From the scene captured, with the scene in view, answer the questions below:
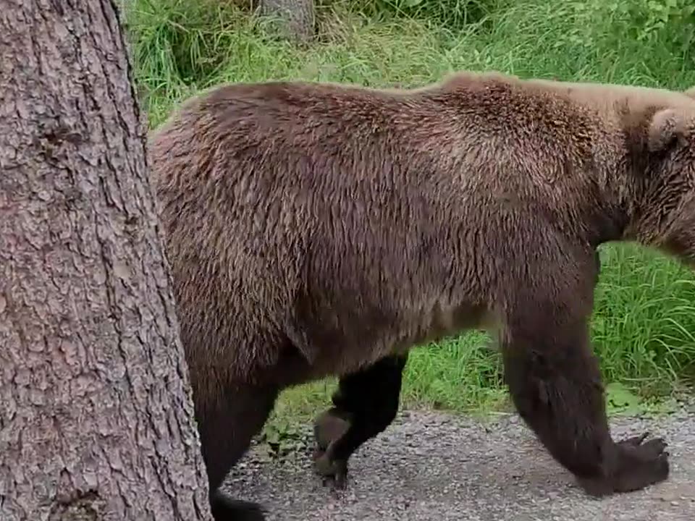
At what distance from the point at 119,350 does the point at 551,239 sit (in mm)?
1915

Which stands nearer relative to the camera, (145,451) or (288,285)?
(145,451)

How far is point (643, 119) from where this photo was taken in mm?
3959

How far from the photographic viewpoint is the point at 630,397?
5113 mm

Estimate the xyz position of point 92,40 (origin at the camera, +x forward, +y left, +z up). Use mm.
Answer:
(2141, 468, 405)

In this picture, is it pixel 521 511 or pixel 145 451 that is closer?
pixel 145 451

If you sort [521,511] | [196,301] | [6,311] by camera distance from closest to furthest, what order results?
[6,311]
[196,301]
[521,511]

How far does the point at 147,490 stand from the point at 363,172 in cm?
159

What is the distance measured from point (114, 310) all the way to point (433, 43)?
5.71 meters

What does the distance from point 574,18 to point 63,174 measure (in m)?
5.64

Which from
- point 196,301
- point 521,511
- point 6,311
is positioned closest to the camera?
point 6,311

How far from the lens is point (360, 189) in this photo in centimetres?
369

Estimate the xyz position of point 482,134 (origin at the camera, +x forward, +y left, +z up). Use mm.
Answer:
(3820, -445, 414)

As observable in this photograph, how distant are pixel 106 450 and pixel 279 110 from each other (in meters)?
1.67

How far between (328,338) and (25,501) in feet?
5.13

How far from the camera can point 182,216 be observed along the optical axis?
3571 millimetres

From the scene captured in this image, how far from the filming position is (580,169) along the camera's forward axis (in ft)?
12.7

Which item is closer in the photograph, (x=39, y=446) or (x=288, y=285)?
(x=39, y=446)

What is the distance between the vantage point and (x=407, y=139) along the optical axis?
3764 millimetres

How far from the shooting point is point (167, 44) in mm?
7407

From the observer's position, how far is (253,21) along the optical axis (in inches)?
310

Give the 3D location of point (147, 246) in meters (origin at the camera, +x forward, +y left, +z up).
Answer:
(2.29, 0.39, 0.03)

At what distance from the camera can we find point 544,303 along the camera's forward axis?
12.5 feet
